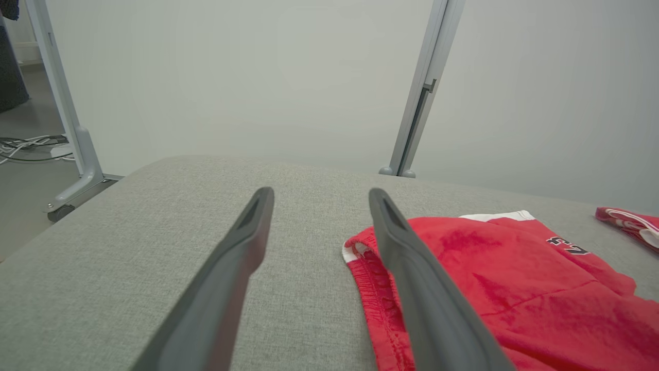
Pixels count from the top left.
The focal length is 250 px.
[request] Can you tell how far the surface at (468, 257) is from the camera in inches?
[reply] 10
[request] Using depth, how far is the surface at (126, 287) from the surface at (345, 54) in inches?
[reply] 25
[request] Give the depth of the surface at (126, 287) relative to the camera. (in inches)
[reply] 8
[request] Camera-to-surface at (523, 291) range in inches?
[reply] 8
[request] Tell me how far into the scene the surface at (175, 81) sits, measured from the camera. (in inches)
[reply] 29
[request] what is distance between the surface at (314, 21) and the surface at (468, 257)
(in inches)
[reply] 25
[request] How far is the surface at (240, 18) from where the picture was taken in inches?
[reply] 25
[request] Tell me the distance between the camera and the surface at (345, 54). (in inches)
[reply] 26
